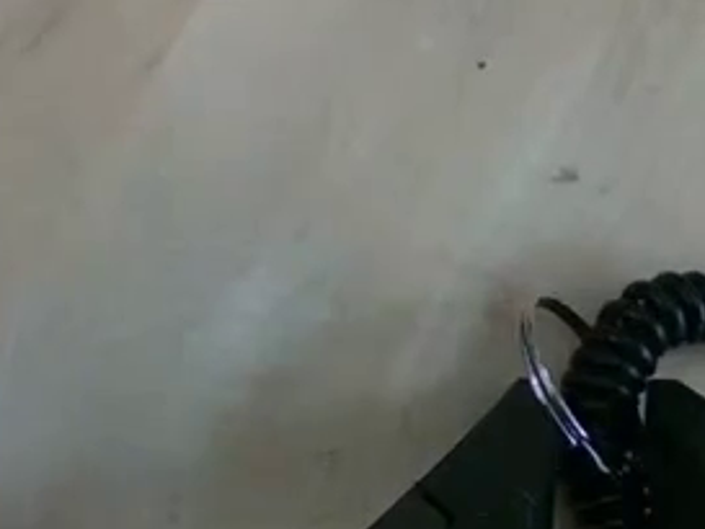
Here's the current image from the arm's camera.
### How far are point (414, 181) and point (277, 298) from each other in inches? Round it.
roughly 1 inch

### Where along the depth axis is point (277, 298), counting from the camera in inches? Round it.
roughly 4 inches

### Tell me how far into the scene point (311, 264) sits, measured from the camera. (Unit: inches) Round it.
roughly 4 inches

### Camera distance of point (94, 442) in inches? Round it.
roughly 4 inches

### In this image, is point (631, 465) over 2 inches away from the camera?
yes

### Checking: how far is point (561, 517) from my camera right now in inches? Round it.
roughly 4 inches

